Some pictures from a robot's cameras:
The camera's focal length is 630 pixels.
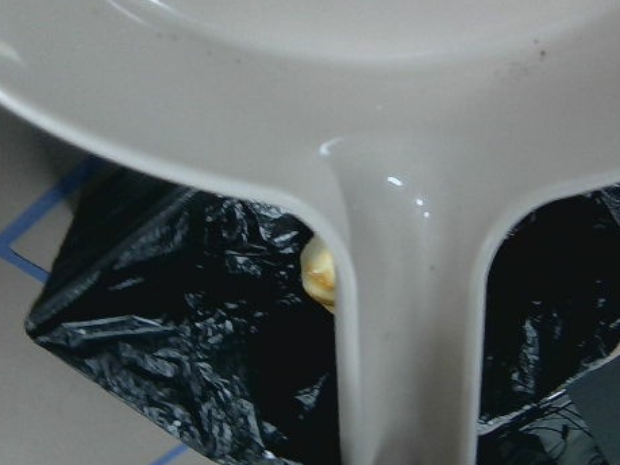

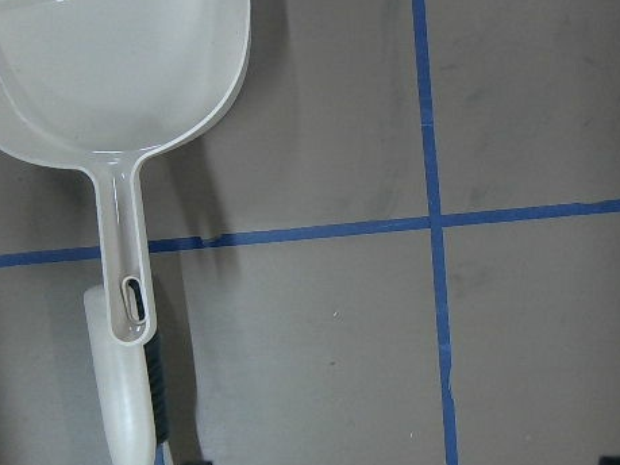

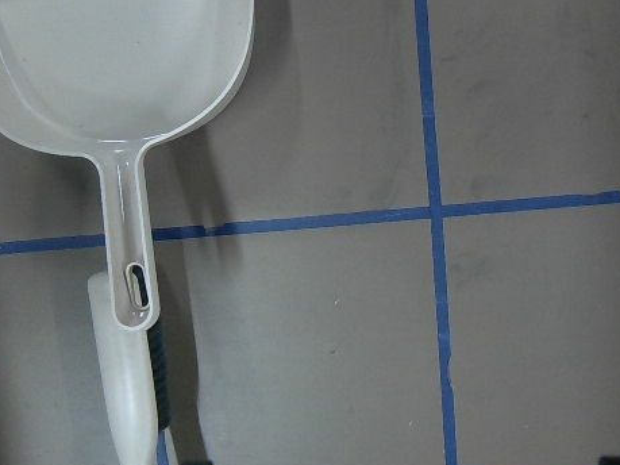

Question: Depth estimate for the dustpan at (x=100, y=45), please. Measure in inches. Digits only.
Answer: 20.1

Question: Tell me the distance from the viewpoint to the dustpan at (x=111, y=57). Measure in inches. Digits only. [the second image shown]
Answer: 19.9

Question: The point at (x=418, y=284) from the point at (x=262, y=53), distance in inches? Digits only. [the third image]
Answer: 8.7

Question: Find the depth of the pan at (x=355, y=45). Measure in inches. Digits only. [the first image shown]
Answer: 7.0

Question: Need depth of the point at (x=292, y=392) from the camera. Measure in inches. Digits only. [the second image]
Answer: 20.3

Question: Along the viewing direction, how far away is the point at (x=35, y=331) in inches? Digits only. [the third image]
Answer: 21.1

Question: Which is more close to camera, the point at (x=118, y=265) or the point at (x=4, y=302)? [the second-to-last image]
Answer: point at (x=118, y=265)

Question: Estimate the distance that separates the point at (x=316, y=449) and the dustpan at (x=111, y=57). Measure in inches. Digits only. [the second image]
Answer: 14.0

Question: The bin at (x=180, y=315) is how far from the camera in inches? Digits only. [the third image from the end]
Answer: 13.1

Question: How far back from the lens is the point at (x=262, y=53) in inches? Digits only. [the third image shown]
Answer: 19.8

